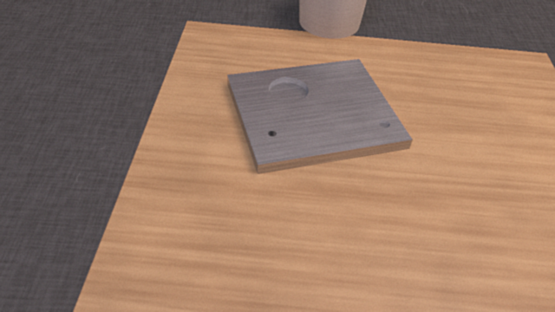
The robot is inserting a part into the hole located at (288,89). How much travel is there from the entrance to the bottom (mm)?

6

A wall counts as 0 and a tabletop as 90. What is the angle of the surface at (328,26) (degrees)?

4

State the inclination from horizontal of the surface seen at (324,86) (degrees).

0

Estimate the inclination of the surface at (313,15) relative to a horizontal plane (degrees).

86

